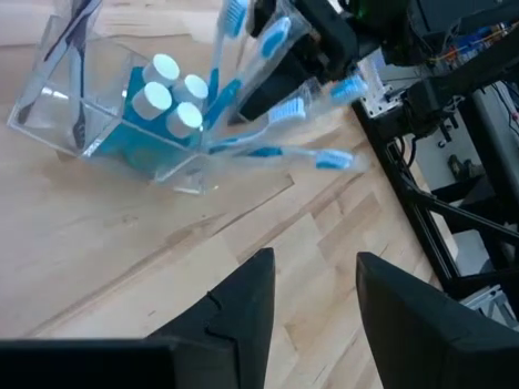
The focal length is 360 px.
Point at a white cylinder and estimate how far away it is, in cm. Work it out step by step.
Location: (153, 98)
Edge pixels: (139, 114), (165, 88)
Size in the image = √((165 − 139)² + (114 − 88)²) = 37 px
Physical size ≈ 2.9 cm
Depth = focal length × physical size ÷ size in the image = 360 × 2.9 ÷ 37 = 28.2 cm
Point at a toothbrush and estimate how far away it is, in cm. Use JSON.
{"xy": [274, 38], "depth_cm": 31.5}
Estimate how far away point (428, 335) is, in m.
0.06
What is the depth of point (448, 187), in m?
1.49
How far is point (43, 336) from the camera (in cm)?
25.1
